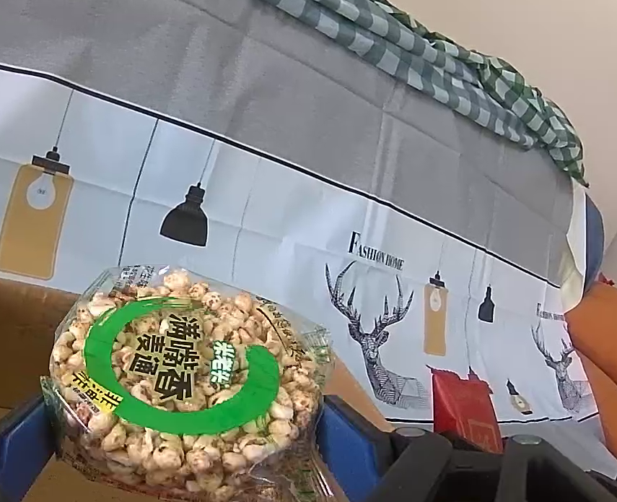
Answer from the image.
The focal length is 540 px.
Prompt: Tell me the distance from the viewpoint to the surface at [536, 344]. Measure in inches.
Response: 42 in

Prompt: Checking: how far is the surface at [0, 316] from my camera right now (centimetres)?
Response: 27 cm

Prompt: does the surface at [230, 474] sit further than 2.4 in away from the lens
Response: yes

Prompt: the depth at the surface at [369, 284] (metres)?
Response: 0.75 m

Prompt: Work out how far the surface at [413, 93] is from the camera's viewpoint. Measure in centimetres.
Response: 76 cm

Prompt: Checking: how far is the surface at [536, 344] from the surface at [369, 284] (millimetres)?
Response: 543 mm

